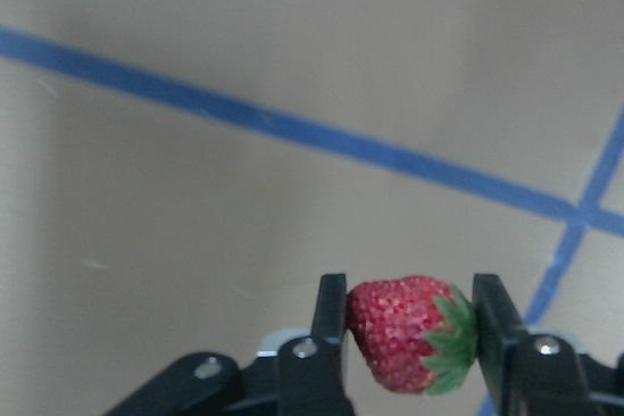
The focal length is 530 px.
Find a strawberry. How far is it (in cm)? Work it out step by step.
Location: (410, 325)
Edge pixels: (354, 335), (475, 335)
Size in the image = 475 - 354 = 121 px
True size: about 3.2 cm
Depth = focal length * true size / size in the image = 530 * 3.2 / 121 = 14.0 cm
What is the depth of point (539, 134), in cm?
22.0
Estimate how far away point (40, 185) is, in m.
0.198
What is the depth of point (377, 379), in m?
0.142
